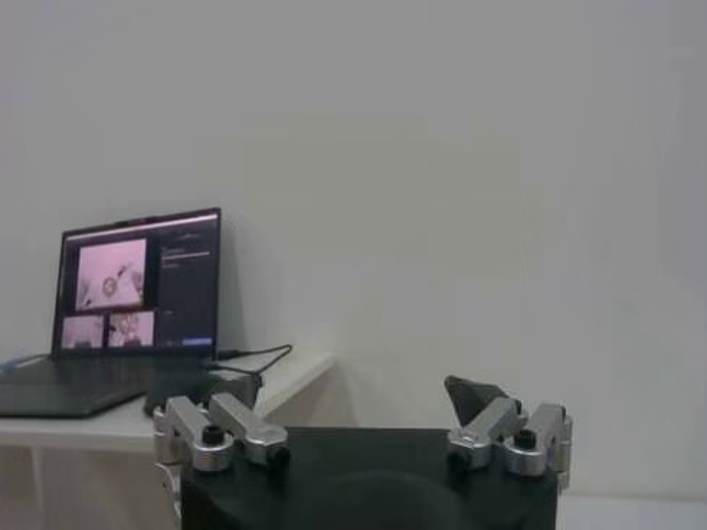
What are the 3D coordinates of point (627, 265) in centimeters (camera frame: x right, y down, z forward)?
(35.8, 0.1, 63.0)

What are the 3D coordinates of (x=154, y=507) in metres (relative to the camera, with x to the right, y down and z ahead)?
(-0.365, 0.444, 0.848)

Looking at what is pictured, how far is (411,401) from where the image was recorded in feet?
2.347

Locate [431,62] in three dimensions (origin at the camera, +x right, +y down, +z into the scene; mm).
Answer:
(115, -299, 705)

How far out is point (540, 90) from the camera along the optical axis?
66.1 centimetres

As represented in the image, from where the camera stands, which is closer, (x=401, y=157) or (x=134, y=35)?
(x=401, y=157)

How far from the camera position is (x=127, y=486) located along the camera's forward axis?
0.866m

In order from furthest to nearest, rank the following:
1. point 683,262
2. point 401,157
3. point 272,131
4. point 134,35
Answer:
point 134,35
point 272,131
point 401,157
point 683,262

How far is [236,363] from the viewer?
2.397 ft

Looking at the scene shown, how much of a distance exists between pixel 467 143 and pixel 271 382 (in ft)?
1.413

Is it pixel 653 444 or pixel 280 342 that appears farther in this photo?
pixel 280 342

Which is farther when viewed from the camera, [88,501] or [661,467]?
[88,501]

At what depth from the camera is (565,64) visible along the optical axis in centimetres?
65.1

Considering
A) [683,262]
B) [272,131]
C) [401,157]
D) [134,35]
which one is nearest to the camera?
[683,262]

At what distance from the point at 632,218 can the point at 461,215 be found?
219mm

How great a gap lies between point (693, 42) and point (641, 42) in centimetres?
5.7

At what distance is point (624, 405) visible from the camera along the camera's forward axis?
63.0 centimetres

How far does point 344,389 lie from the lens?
0.746 metres

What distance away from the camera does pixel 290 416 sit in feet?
2.540

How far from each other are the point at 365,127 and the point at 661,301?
0.474 meters

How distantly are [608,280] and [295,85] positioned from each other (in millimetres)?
550

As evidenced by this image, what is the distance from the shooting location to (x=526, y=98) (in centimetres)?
66.6

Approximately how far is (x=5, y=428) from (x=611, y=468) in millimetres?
745
